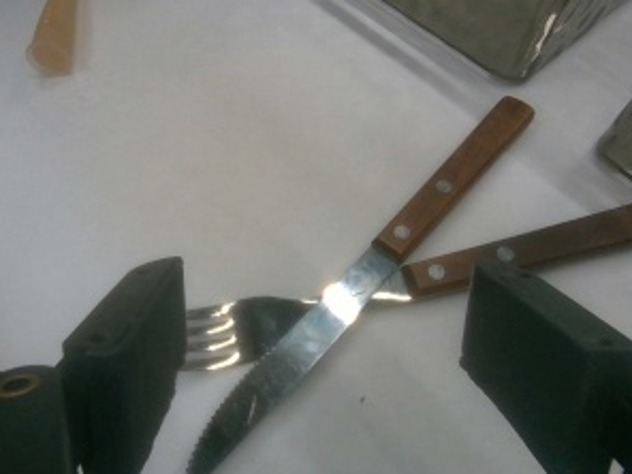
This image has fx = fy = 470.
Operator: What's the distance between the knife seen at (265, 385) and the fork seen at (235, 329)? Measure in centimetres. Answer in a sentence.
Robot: The distance separating the knife seen at (265, 385) and the fork seen at (235, 329) is roughly 2.5 cm.
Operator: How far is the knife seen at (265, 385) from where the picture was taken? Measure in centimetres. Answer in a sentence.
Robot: The knife seen at (265, 385) has a depth from the camera of 15.8 cm.
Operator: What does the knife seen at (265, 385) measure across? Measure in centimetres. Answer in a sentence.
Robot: Side to side, the width of the knife seen at (265, 385) is about 1.3 cm.
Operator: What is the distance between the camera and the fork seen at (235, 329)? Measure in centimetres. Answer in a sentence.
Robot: In this image, the depth of the fork seen at (235, 329) is roughly 17.3 cm.
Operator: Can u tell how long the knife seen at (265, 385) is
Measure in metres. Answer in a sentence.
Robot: The length of the knife seen at (265, 385) is about 0.199 m.
